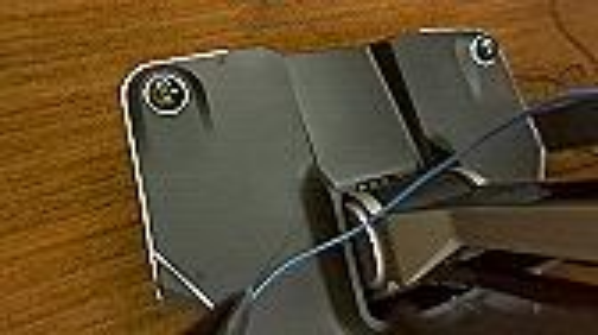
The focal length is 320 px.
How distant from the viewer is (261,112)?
446 mm

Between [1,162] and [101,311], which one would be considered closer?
[1,162]

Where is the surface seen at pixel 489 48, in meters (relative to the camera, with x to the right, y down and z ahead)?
(0.336, -0.211, 0.568)

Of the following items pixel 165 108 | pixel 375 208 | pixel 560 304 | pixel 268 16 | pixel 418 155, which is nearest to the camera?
pixel 560 304

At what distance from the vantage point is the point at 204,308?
14.70 inches

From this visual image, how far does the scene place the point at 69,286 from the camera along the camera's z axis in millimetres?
613

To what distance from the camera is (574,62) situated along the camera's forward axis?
1024mm

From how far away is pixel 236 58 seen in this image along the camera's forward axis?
0.456 metres

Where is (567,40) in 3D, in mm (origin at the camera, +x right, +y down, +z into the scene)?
(860, -406, 1031)

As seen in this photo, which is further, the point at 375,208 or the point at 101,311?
the point at 101,311

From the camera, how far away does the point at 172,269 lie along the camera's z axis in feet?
1.247

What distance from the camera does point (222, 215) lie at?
0.403 m

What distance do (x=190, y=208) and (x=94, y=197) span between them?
374 millimetres

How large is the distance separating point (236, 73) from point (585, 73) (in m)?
1.168

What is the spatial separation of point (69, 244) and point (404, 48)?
71.9 centimetres

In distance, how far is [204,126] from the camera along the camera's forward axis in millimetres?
425

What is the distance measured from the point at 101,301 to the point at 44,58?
494 millimetres
